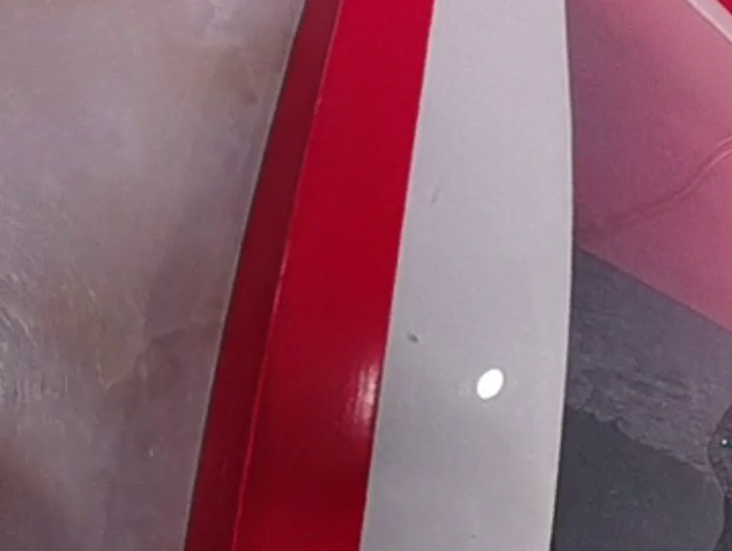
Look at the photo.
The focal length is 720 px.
<question>How far does the surface at x=588, y=358 lie from the point of view of this shot?</question>
<answer>~6.4 inches.</answer>
<question>How far does the surface at x=486, y=162 lie from the point of view of this shot?</question>
<answer>~6.4 inches.</answer>
<question>How far does the surface at x=576, y=394 lie from the point of view of this shot?</question>
<answer>~6.2 inches.</answer>
<question>How far does the surface at x=115, y=92 lie from the point of view of this shot?</question>
<answer>~4.7 inches.</answer>
<question>How far does the surface at x=176, y=107 lie from the point of view of this shot?</question>
<answer>~5.0 inches.</answer>
<question>How far does the surface at x=96, y=141 lie from the point of view of this shot?</question>
<answer>~4.6 inches.</answer>
<question>Could you estimate how far the surface at x=143, y=137 is from the camera?</question>
<answer>~4.8 inches.</answer>
